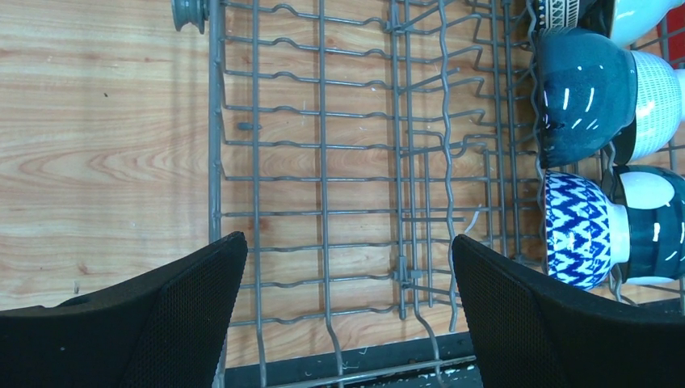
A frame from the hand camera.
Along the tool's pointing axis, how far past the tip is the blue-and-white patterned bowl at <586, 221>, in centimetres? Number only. 7.9
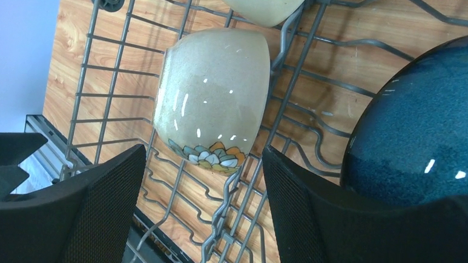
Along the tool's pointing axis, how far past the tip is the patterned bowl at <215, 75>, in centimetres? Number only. 3.8
